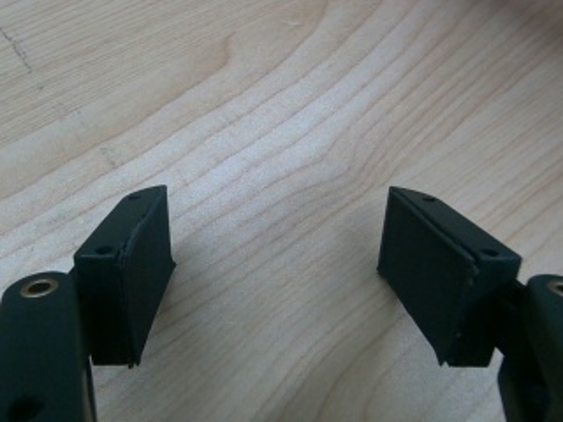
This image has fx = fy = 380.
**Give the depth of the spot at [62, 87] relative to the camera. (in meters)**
The depth is 0.128 m.

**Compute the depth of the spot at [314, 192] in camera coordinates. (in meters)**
It's about 0.115 m away.

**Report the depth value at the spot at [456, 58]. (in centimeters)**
Roughly 14.9 cm.

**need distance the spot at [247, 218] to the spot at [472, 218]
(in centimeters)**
They're about 6.5 cm apart.

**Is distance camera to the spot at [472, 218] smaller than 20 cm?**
yes

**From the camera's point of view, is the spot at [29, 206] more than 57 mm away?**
yes

